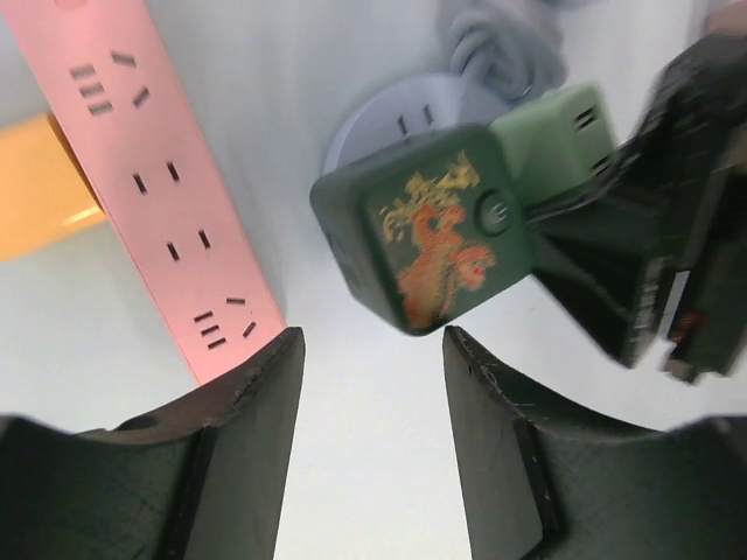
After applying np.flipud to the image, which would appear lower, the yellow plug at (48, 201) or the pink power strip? The pink power strip
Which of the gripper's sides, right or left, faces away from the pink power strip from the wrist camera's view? Right
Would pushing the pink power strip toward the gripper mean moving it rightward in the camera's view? Yes
